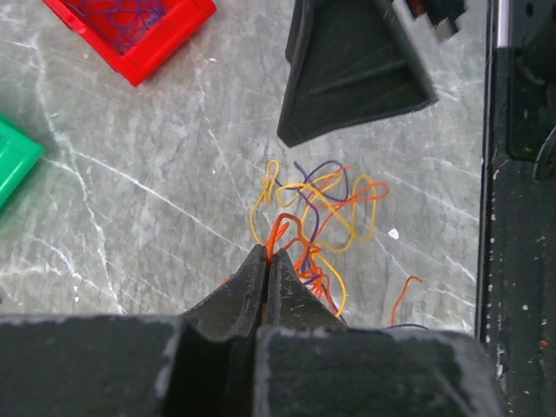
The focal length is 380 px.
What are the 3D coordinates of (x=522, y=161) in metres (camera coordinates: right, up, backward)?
(0.222, 0.043, -0.331)

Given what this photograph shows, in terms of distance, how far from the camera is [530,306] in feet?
0.988

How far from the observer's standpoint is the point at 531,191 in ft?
1.059

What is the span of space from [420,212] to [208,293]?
0.207 m

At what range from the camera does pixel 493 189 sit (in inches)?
12.96

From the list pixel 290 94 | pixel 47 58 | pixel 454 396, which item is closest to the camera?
pixel 454 396

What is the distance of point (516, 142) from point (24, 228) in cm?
48.7

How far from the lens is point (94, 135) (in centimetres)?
40.7

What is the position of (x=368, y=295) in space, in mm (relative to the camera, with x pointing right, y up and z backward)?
(79, -76, -324)

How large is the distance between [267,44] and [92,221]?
0.259 m

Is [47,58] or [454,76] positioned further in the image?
[47,58]

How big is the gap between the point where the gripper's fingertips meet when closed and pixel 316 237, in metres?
0.198

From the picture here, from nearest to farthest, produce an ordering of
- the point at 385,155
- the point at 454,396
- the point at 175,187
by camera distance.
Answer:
the point at 454,396 → the point at 385,155 → the point at 175,187

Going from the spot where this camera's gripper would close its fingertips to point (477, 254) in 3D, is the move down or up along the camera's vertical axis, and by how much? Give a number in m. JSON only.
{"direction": "down", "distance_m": 0.022}

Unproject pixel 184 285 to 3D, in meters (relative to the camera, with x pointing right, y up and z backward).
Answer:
(-0.087, -0.072, -0.351)

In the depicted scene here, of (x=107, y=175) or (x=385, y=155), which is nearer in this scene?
(x=385, y=155)

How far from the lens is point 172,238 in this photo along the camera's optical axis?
1.196 feet

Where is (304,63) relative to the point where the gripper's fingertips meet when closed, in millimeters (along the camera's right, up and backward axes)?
(13, 81, -14)

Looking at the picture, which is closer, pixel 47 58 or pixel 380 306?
pixel 380 306

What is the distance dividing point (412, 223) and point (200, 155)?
0.216 metres

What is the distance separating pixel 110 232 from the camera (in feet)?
1.233

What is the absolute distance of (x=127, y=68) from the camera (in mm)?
372

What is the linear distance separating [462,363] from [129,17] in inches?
19.75

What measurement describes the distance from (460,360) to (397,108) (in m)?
0.147

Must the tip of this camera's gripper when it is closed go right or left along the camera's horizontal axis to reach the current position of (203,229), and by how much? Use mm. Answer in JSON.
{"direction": "left", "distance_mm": 69}

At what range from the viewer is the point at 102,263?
0.369 meters

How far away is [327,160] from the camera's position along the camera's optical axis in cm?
36.1
